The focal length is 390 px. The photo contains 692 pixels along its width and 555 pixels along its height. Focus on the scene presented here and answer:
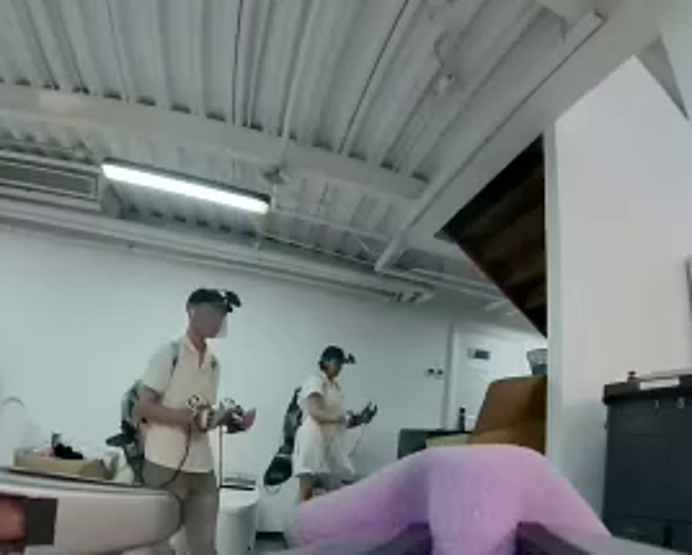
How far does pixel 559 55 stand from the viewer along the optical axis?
1.40 metres

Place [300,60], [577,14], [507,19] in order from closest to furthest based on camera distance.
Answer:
[577,14]
[507,19]
[300,60]

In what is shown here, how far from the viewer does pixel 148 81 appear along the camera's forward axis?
2.41 meters

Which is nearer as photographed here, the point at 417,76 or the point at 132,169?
the point at 417,76

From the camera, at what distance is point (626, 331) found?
54.49 inches

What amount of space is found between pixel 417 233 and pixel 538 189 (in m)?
1.07

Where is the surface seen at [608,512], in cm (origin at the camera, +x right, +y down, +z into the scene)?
(77.2, 73.0, 87.9)

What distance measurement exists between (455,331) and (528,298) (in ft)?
4.93

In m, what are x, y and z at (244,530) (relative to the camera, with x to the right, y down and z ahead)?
(-0.878, 1.860, 2.693)

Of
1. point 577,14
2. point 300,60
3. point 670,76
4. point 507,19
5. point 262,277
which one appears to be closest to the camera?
point 577,14

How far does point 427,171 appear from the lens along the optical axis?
2.76 metres

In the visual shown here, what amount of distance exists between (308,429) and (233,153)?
1.97 metres

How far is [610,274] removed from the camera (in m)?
1.47

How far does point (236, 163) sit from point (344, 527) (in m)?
3.23

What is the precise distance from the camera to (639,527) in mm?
759

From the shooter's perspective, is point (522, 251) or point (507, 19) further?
point (522, 251)

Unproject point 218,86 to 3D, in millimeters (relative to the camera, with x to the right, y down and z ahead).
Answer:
(-817, -1157, 2395)

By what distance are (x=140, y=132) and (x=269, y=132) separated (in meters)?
0.84

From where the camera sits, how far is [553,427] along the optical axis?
1227mm

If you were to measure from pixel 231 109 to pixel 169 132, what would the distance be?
0.43 metres

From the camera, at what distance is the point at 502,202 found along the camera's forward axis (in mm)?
2519

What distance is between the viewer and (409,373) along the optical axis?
4.07m

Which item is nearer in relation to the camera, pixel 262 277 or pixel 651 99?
pixel 651 99
